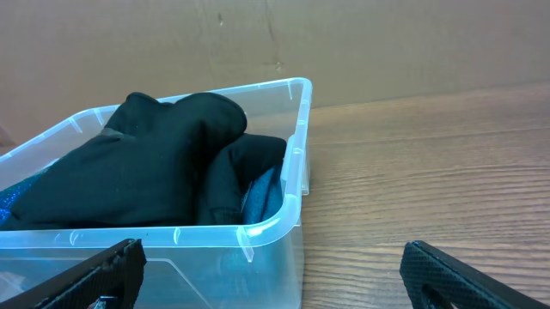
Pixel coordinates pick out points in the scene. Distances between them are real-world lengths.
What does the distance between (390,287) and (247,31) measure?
20.30 inches

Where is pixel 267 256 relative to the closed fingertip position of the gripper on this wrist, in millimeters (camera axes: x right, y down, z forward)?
(-3, 32, 85)

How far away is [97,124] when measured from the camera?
0.466 metres

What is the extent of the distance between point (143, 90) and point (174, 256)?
591 millimetres

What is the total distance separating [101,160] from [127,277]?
0.611 ft

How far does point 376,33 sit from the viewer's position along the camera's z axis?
534mm

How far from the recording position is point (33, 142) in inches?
15.10

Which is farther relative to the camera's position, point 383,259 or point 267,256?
point 383,259

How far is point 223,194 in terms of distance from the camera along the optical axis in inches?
9.33

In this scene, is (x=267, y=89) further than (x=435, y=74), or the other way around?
(x=435, y=74)

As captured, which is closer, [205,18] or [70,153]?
[70,153]

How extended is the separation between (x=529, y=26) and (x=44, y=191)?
0.735m

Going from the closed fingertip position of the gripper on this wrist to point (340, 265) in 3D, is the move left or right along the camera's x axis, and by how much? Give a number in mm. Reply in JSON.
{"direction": "right", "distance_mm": 69}

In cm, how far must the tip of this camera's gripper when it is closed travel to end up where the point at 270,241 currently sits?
6.9

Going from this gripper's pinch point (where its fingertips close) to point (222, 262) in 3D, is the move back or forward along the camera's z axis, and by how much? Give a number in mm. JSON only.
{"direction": "forward", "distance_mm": 90}

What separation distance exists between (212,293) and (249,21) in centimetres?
50.8

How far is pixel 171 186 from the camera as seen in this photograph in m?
0.209

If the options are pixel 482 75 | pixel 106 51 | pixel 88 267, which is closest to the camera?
pixel 88 267

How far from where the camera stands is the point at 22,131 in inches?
31.76

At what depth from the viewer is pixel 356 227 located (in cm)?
31.7

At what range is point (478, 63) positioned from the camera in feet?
1.748

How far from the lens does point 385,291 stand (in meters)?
0.248

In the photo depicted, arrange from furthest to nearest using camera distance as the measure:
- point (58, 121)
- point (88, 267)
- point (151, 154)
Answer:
1. point (58, 121)
2. point (151, 154)
3. point (88, 267)

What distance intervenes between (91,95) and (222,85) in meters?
0.352

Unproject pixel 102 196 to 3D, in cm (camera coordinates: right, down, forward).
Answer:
(-12.4, 3.1, 20.3)

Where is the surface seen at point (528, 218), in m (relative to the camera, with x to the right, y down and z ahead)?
(0.263, 0.067, 0.283)

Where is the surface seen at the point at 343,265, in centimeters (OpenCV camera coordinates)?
(7.1, 11.3, 27.8)
